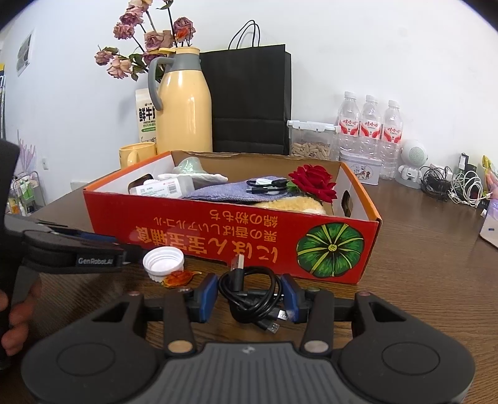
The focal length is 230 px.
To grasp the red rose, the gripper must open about 2 inches.
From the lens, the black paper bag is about 21 inches away.
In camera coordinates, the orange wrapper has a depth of 8 inches.
